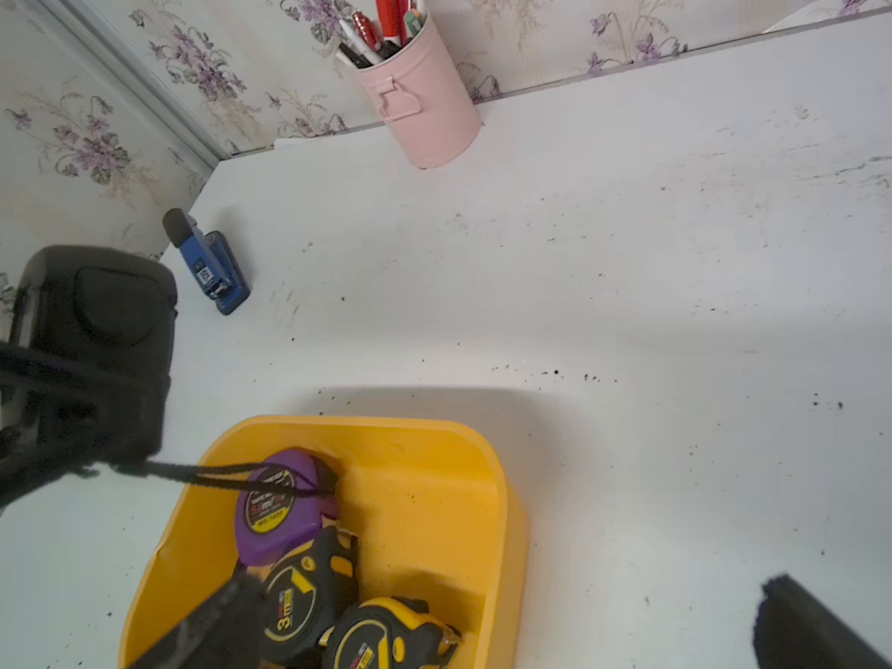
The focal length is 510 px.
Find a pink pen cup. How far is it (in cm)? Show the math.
Location: (417, 94)
Edge pixels: (397, 53), (461, 152)
Size in pixels = √((461 − 397)² + (152 − 53)²) = 118 px
Real size ≈ 11.0 cm
Depth = focal length × real size ÷ size in pixels = 510 × 11.0 ÷ 118 = 47.5 cm
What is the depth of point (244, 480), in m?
0.35
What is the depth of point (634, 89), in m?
0.49
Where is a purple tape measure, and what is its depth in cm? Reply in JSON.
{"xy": [277, 519], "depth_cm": 34.3}
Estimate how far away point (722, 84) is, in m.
0.44
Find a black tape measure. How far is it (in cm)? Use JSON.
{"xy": [392, 648], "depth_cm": 26.7}
